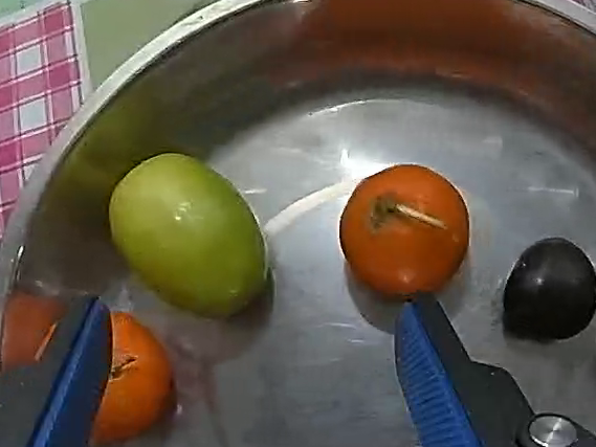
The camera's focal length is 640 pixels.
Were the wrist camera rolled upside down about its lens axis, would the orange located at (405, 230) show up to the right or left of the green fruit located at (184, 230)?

left

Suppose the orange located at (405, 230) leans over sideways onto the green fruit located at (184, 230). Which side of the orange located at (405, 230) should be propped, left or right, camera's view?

left

